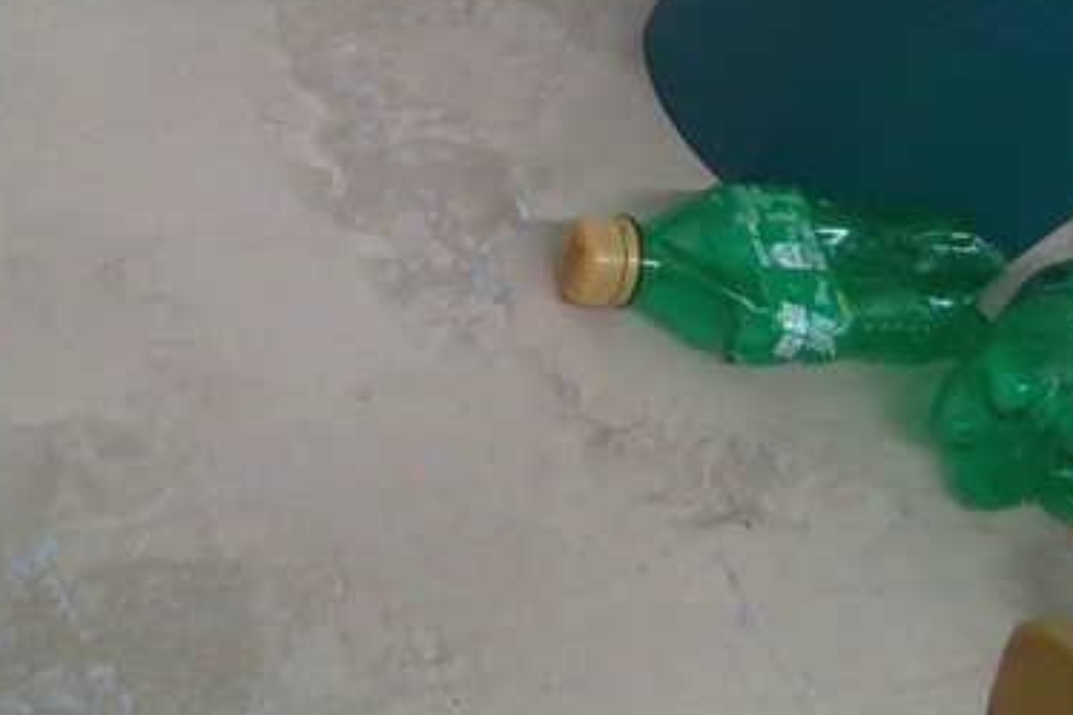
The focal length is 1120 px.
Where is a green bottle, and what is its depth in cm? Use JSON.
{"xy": [764, 274], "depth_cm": 37.7}
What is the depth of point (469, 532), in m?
0.314
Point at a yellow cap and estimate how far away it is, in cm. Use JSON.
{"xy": [601, 254], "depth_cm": 37.0}
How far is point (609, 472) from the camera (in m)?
0.346
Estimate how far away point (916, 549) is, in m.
0.371
